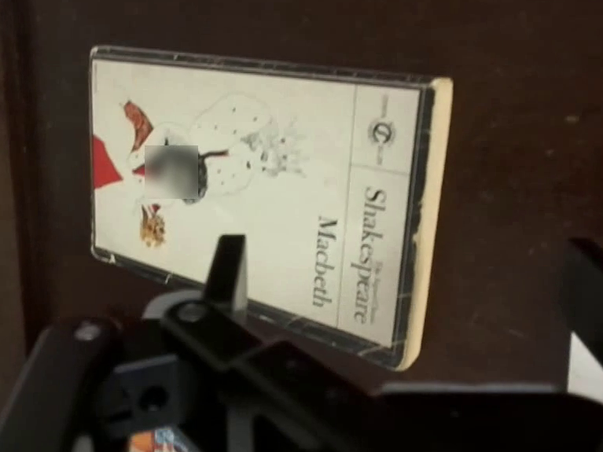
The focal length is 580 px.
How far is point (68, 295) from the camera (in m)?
0.353
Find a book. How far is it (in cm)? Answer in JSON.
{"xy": [284, 154], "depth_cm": 23.8}
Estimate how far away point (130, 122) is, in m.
0.288
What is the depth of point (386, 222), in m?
0.216
